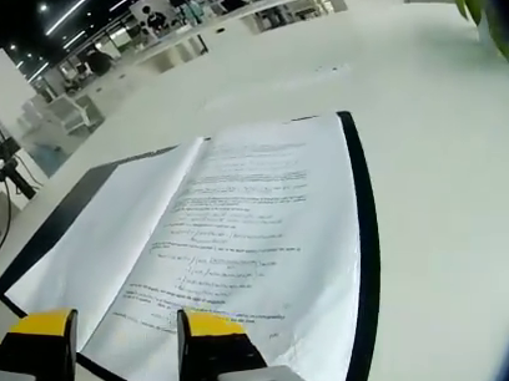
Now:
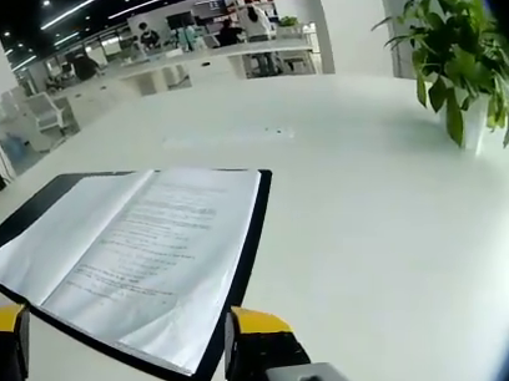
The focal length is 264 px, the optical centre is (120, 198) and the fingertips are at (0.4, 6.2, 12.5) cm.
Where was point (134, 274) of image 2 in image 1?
[214, 290]
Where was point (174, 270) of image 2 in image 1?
[275, 275]
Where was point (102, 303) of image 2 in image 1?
[173, 343]
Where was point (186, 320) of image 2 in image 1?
[315, 357]
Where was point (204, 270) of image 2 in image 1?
[321, 263]
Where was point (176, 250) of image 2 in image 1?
[269, 242]
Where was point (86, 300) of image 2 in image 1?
[148, 340]
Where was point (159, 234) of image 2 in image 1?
[236, 221]
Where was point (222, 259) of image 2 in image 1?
[342, 241]
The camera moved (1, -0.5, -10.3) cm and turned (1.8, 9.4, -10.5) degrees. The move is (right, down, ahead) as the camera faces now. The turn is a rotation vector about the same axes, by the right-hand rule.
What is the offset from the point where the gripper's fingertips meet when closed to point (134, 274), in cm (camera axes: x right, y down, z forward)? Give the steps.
In image 1: (214, 290)
Lens distortion: too large to triangulate
Depth ≈ 27.4 cm
Right of the camera ≈ 1.4 cm
Down from the camera ≈ 8.1 cm
Offset = (right, down, depth) - fingertips = (1.4, 8.1, 27.4) - (0.4, 6.2, 12.5) = (1.0, 1.9, 14.9) cm
Would closing now pinch that exact spot? no
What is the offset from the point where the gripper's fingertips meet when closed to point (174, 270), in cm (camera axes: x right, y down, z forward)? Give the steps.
In image 1: (275, 275)
Lens distortion: too large to triangulate
Depth ≈ 25.6 cm
Right of the camera ≈ 5.4 cm
Down from the camera ≈ 7.3 cm
Offset = (right, down, depth) - fingertips = (5.4, 7.3, 25.6) - (0.4, 6.2, 12.5) = (5.0, 1.1, 13.1) cm
Would closing now pinch that exact spot? no
